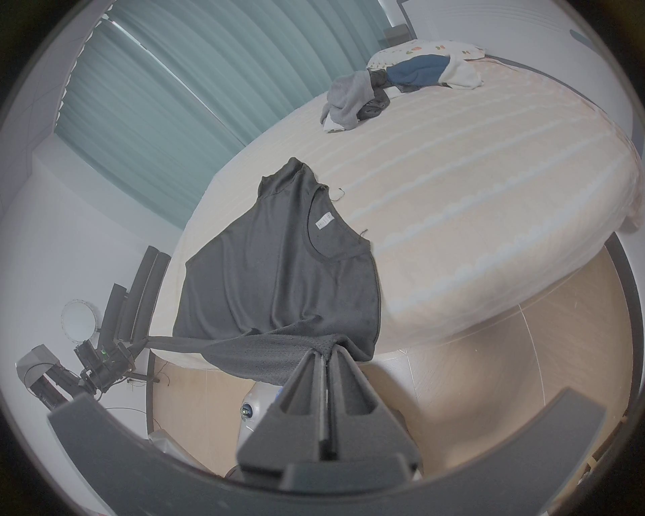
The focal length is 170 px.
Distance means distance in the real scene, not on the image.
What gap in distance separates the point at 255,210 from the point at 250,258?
0.157 metres

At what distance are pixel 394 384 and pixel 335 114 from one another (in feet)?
2.683

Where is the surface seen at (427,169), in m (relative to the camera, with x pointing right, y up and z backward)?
(0.169, 0.141, -0.234)

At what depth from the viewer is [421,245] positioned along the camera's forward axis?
19.2 cm

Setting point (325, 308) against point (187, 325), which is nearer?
point (325, 308)

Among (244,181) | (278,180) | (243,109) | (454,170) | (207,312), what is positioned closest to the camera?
(454,170)

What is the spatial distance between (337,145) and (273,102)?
1.328 metres

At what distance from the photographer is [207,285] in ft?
1.368

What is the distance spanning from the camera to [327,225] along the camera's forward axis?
0.939 ft

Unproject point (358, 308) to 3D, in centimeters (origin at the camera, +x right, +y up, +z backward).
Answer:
(4.2, -5.7, -19.4)

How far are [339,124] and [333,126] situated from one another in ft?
0.090

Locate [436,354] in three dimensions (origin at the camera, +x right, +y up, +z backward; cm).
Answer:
(35.4, -29.7, -43.4)

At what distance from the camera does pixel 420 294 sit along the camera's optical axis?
0.175 meters

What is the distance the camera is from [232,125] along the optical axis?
1.231 metres

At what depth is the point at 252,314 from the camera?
277 millimetres

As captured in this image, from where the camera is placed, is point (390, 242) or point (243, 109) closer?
point (390, 242)

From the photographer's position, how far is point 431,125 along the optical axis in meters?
0.271

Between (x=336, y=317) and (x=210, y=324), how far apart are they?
31.1 centimetres

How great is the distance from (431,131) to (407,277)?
312mm

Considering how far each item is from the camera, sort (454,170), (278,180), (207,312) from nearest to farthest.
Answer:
(454,170) < (207,312) < (278,180)

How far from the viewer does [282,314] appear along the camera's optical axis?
0.243 metres

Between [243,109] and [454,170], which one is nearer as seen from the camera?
[454,170]

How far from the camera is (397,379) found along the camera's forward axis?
1.492 feet
